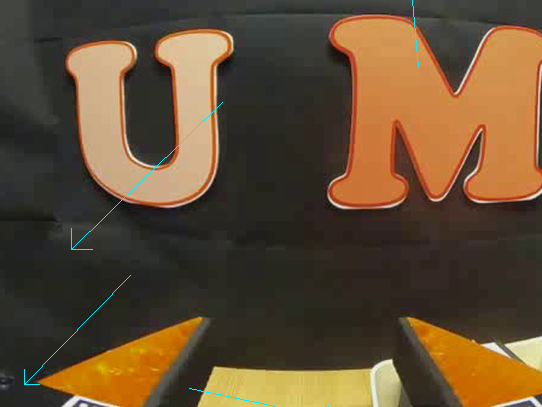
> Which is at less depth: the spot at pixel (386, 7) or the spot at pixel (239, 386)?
The spot at pixel (386, 7)
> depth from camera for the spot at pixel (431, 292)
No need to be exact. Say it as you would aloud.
Six hundred eighteen millimetres
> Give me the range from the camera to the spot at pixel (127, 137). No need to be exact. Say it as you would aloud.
Five hundred ninety-seven millimetres
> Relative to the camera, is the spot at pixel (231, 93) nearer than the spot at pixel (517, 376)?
No
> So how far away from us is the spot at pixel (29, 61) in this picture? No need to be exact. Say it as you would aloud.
Five hundred seventy-five millimetres
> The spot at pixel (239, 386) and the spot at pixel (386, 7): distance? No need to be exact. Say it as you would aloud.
Seven hundred ninety-two millimetres
